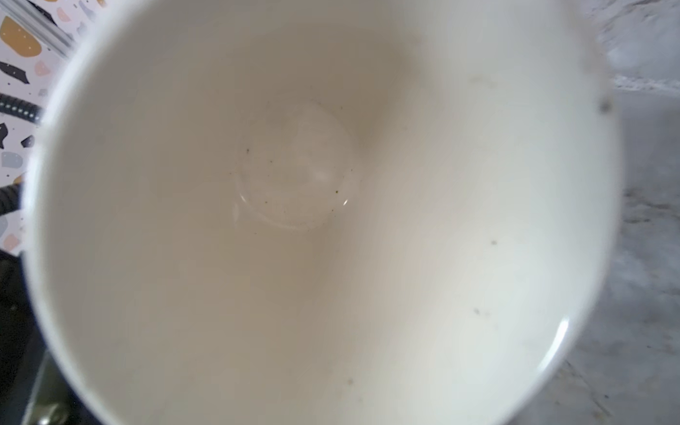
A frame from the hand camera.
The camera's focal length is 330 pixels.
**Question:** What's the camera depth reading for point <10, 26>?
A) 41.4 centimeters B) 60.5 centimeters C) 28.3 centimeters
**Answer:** B

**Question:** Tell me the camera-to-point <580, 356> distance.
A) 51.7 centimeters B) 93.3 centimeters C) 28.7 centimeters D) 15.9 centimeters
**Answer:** D

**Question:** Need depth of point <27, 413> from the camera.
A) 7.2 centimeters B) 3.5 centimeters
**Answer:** A

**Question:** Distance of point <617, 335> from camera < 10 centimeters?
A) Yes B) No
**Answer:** B

